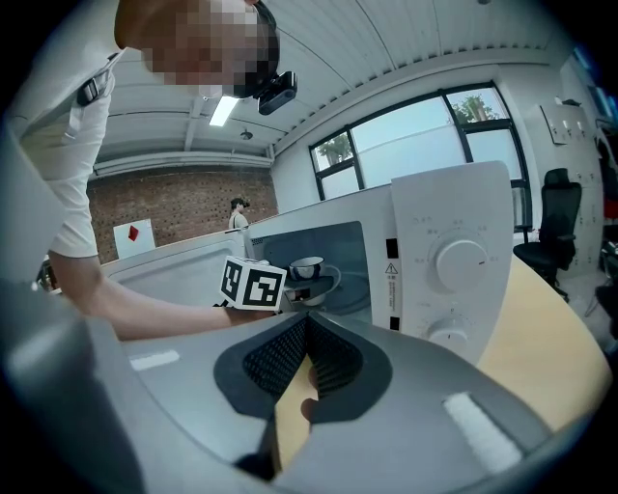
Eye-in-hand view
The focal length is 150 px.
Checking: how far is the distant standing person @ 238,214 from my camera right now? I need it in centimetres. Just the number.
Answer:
193.3
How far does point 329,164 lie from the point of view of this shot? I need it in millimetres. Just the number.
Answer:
2655
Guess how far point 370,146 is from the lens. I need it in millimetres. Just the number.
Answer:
2073
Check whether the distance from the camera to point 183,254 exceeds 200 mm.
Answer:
yes
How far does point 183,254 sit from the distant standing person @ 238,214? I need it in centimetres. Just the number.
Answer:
189.3
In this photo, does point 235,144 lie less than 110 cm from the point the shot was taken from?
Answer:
no
